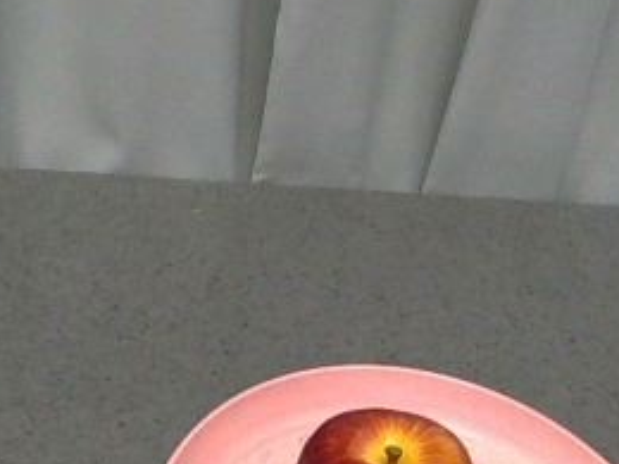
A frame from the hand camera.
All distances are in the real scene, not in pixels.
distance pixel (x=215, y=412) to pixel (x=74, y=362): 10.7 centimeters
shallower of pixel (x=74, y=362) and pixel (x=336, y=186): pixel (x=74, y=362)
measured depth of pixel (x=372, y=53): 65.9 centimeters
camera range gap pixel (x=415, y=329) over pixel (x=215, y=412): 13.2 centimeters
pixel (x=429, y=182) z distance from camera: 72.0 centimeters
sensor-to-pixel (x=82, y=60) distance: 65.1 centimeters
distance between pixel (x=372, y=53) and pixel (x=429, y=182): 11.4 centimeters
